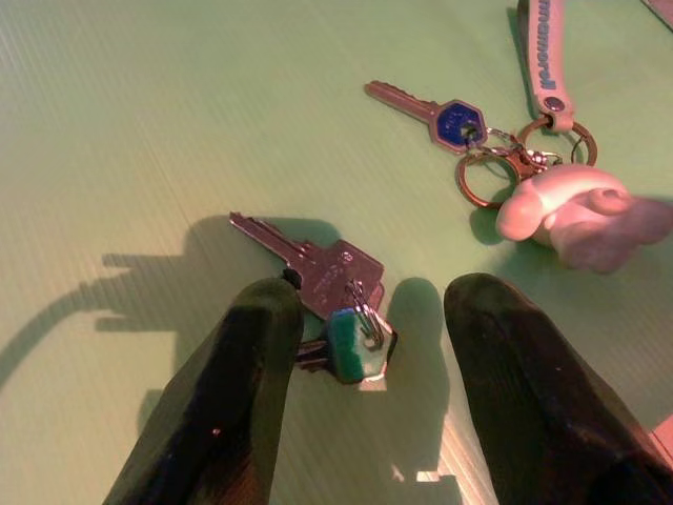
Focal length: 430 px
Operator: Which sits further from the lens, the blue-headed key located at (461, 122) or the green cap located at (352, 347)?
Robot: blue-headed key
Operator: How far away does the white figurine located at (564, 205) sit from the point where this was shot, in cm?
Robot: 13.4
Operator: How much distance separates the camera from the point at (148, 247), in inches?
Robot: 5.4
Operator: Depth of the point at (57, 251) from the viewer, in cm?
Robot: 13.3
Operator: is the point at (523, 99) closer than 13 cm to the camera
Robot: No
